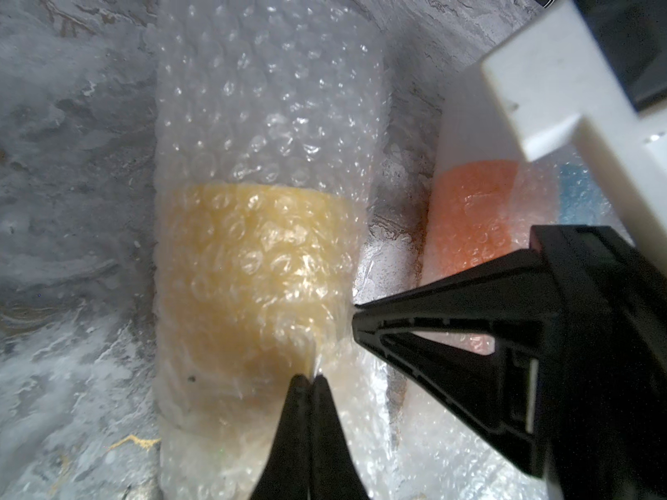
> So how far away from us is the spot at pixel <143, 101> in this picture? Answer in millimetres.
The spot at pixel <143, 101> is at a depth of 152 millimetres.
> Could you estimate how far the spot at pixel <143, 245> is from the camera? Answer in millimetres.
The camera is separated from the spot at pixel <143, 245> by 149 millimetres.
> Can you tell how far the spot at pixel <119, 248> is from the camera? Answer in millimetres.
The depth of the spot at pixel <119, 248> is 143 millimetres.
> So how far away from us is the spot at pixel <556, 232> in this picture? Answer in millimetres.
The distance between the lens and the spot at pixel <556, 232> is 113 millimetres.
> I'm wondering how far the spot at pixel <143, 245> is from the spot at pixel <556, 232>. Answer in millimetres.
A string stretched from the spot at pixel <556, 232> to the spot at pixel <143, 245> would measure 195 millimetres.
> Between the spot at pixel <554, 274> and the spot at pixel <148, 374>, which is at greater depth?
When the spot at pixel <554, 274> and the spot at pixel <148, 374> are compared by camera distance, the farther is the spot at pixel <148, 374>.
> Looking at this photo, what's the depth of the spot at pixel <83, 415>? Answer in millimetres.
The spot at pixel <83, 415> appears at a camera distance of 132 millimetres.
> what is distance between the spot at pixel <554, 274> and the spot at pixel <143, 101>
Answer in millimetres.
The straight-line distance between the spot at pixel <554, 274> and the spot at pixel <143, 101> is 209 millimetres.
